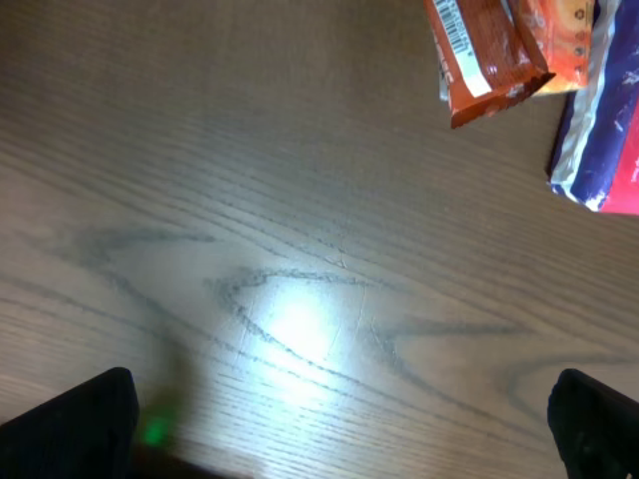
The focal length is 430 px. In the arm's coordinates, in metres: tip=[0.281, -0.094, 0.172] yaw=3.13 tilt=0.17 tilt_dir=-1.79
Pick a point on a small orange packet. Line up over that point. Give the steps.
Small orange packet: pixel (495, 73)
Where the gripper would land: (329, 210)
Error right in the picture ≈ 0.076 m
Error up in the picture ≈ 0.078 m
Picture right, in the arm's axes = (cos(yaw), sin(yaw)) = (cos(3.13), sin(3.13)) = (-1.000, 0.012)
Picture up, in the arm's axes = (-sin(yaw), cos(yaw)) = (-0.012, -1.000)
Move = error right × picture right + error up × picture up = 0.076 × (-1.000, 0.012) + 0.078 × (-0.012, -1.000) = (-0.077, -0.077) m
Target = tip + move = (0.281, -0.094) + (-0.077, -0.077) = (0.204, -0.171) m
Length of the move = √((-0.077)² + (-0.077)²) = 0.109 m
Lined up already (within 0.02 m)? 0.109 ≥ 0.02, so no
